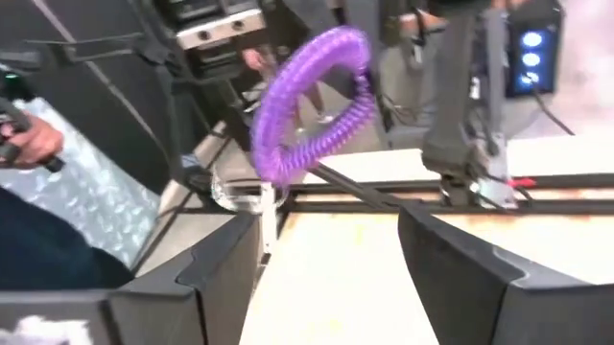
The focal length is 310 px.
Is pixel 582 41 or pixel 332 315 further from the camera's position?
pixel 582 41

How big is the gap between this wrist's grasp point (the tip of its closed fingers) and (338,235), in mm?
537

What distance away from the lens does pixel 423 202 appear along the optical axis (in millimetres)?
585

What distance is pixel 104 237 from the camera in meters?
2.093

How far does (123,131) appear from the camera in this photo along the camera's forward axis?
2400 millimetres

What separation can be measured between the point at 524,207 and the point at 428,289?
52.8cm

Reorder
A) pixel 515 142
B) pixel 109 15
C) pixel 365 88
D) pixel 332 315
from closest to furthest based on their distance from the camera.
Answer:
pixel 365 88 → pixel 332 315 → pixel 515 142 → pixel 109 15

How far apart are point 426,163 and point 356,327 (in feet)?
0.927

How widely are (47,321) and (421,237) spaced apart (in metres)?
0.082

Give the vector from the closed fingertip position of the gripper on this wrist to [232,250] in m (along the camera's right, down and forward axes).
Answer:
(-0.028, 0.001, -0.034)

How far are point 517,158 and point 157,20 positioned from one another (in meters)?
0.647

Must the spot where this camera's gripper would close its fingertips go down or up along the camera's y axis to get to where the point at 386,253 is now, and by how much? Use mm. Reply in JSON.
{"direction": "down", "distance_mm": 131}

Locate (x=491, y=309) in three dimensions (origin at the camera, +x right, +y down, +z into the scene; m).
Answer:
(0.038, 0.028, 0.062)

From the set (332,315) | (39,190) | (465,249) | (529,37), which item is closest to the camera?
(465,249)

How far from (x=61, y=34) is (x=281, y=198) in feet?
7.068

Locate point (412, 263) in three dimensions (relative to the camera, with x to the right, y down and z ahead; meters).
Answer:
(0.033, 0.029, 0.095)

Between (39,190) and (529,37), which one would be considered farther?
(39,190)

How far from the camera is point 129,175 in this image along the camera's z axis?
238.3 cm

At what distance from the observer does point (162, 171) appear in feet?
8.919

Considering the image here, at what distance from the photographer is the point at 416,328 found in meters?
0.451

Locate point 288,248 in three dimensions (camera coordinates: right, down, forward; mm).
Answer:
(-36, 165, 656)

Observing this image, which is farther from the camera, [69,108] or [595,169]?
[69,108]

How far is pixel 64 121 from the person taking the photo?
6.555ft

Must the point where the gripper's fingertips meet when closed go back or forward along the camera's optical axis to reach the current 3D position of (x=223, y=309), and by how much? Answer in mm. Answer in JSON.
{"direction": "back", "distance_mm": 39}

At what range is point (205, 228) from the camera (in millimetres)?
2234

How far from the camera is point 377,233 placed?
598 millimetres

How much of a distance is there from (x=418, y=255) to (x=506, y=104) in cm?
221.2
